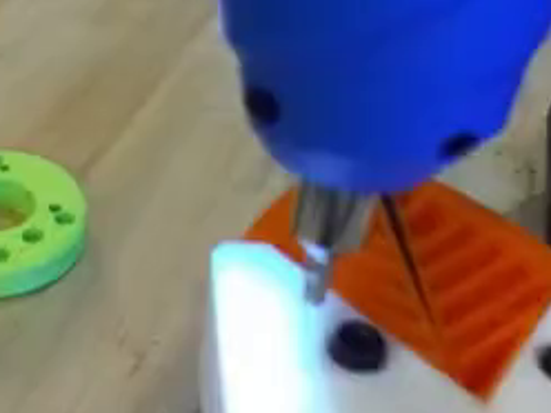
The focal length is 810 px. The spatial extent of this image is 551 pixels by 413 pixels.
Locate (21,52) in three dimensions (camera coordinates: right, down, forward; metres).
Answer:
(-0.168, -0.102, 0.515)

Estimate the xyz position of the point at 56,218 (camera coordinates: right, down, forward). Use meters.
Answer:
(-0.106, 0.006, 0.384)

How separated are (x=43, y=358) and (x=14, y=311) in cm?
2.9

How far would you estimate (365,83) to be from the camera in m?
0.097

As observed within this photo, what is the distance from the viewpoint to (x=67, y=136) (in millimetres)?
457

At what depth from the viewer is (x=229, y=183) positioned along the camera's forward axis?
45.1 cm

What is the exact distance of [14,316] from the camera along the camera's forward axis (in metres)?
0.353

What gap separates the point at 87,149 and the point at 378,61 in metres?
0.374

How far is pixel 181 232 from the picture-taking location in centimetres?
41.4

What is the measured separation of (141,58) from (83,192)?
141 mm

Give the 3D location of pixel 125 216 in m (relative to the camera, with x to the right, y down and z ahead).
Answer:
(-0.078, 0.005, 0.415)

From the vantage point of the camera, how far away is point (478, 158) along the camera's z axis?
51.3 cm

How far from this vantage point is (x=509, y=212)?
0.477 meters

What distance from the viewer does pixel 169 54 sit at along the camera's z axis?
54.5cm

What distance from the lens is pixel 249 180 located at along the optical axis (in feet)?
1.494
